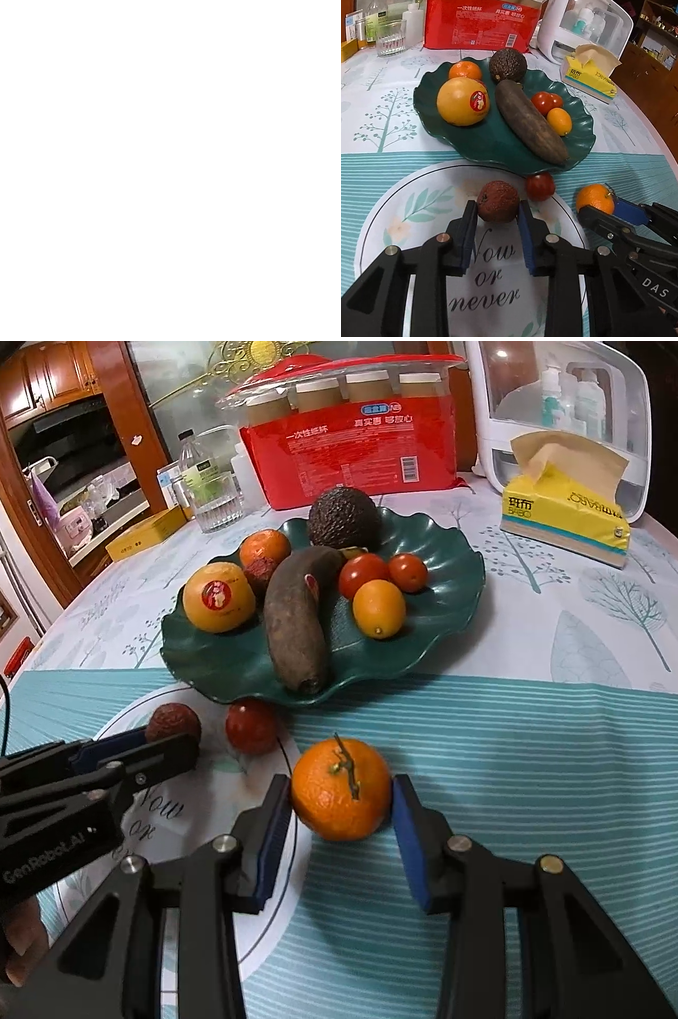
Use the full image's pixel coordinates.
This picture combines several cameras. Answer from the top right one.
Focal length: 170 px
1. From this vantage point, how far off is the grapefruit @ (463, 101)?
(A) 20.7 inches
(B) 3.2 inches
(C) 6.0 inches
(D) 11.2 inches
(C)
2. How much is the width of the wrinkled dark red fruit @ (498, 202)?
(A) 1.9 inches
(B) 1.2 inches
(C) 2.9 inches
(B)
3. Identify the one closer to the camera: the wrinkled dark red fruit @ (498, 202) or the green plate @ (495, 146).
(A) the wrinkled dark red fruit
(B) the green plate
(A)
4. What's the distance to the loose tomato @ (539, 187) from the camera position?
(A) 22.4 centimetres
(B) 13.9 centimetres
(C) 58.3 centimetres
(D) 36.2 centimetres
(B)
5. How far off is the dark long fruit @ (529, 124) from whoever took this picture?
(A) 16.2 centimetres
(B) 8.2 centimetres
(A)
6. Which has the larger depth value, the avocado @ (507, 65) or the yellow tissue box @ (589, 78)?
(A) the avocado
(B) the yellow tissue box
(B)
